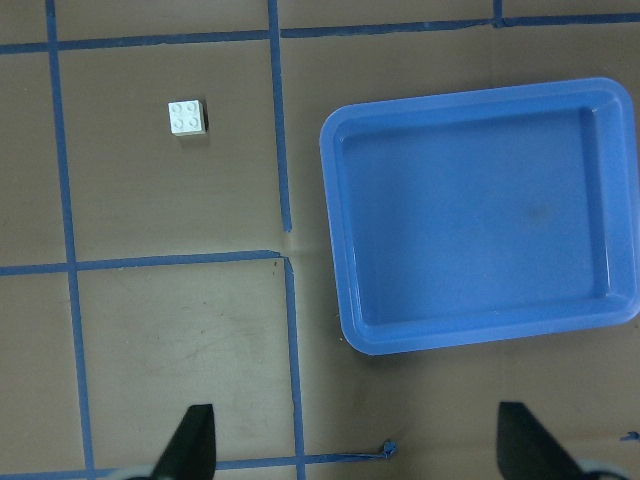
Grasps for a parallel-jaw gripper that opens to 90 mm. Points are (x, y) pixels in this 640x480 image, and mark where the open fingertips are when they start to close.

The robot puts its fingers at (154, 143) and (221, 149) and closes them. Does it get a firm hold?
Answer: No

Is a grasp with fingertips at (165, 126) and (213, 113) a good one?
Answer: Yes

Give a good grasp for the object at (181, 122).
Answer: [[163, 122], [214, 116]]

